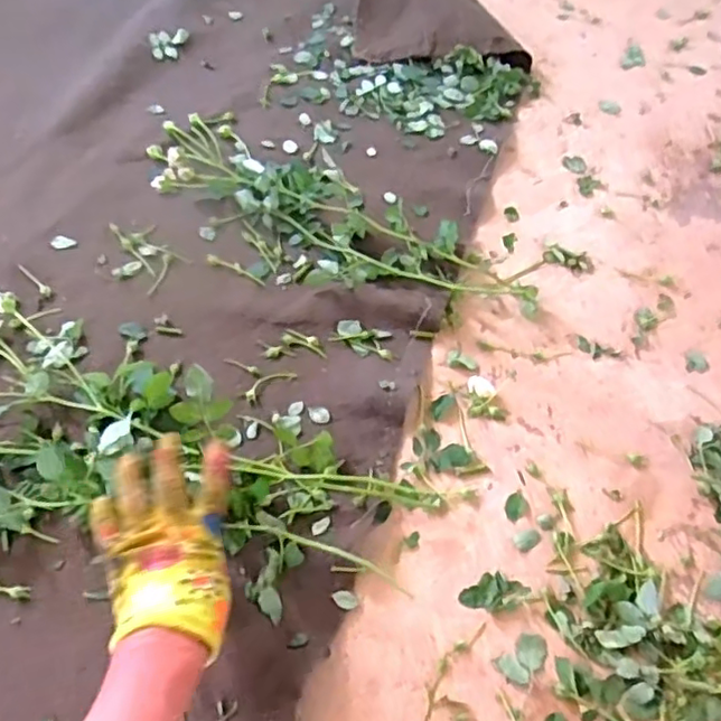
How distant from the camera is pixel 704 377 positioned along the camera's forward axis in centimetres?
72.7

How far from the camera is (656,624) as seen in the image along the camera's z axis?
22.90 inches

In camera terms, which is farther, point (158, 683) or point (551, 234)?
point (551, 234)

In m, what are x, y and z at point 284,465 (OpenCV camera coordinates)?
(-0.071, 0.099, 0.652)

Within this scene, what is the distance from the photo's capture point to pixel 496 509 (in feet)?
2.11

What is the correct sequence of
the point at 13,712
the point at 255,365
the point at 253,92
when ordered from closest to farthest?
the point at 13,712
the point at 255,365
the point at 253,92

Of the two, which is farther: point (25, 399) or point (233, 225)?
point (233, 225)

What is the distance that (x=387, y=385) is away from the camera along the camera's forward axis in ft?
2.24

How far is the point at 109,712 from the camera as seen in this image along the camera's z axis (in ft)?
1.30

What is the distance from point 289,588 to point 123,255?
16.50 inches

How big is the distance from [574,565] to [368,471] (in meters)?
0.20

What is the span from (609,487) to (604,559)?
0.07 metres

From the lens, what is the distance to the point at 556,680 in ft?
1.86

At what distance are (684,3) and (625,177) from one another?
41.4 centimetres

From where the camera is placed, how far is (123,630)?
0.48 meters

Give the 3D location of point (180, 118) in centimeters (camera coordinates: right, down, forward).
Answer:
(-23.4, -31.5, 89.6)

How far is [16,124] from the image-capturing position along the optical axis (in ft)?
2.89

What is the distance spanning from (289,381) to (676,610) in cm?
41.3

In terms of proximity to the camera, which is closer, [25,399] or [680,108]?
[25,399]

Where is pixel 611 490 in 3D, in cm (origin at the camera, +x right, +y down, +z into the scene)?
(24.1, 12.5, 66.1)

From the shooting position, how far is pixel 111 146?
0.86 m

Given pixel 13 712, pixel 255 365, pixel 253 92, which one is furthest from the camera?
pixel 253 92

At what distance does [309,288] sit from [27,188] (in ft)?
1.23
